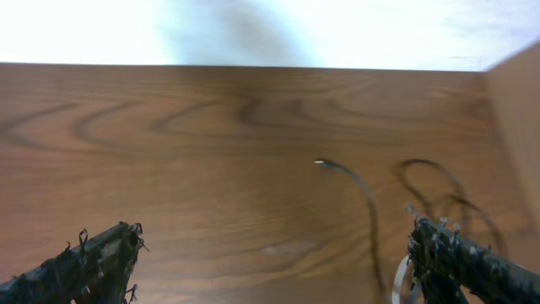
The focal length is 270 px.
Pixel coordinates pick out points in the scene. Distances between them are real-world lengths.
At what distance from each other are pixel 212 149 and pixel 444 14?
405 mm

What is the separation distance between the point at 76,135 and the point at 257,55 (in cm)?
30.1

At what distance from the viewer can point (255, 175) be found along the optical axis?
1.428 ft

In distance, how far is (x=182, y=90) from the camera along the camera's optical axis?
0.448 metres

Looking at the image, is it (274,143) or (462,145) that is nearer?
(274,143)

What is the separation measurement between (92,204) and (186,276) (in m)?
0.163

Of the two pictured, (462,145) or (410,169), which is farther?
(462,145)

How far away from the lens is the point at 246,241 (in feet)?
1.325

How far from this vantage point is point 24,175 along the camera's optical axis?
365 millimetres

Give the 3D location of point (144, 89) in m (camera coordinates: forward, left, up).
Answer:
(0.434, 0.195, 0.097)

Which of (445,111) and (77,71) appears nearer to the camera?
(77,71)

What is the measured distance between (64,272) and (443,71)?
0.706 metres

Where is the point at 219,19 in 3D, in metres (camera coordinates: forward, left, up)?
(0.367, 0.064, 0.176)

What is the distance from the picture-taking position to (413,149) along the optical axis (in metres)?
0.516

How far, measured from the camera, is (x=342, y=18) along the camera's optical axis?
0.389 metres

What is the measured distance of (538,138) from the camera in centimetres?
51.8

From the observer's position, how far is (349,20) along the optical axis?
39.6 cm
